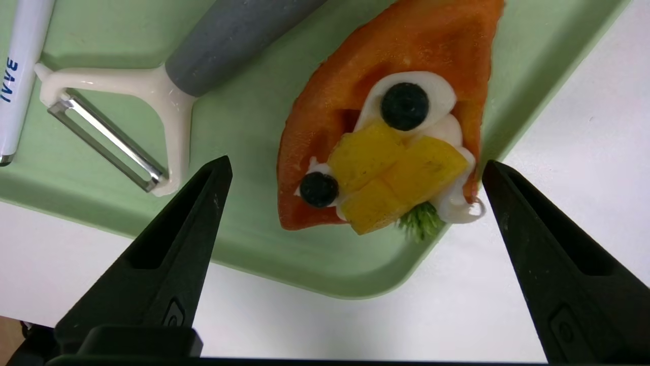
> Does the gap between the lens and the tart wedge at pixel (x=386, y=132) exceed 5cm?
Yep
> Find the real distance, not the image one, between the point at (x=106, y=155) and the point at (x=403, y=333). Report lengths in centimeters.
21.2cm
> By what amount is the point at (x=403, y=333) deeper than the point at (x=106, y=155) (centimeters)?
7.8cm
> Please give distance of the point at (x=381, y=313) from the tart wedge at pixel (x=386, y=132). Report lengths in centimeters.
16.3cm
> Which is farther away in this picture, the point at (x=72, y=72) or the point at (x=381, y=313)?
The point at (x=381, y=313)
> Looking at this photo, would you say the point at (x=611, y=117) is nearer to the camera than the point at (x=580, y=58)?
Nope
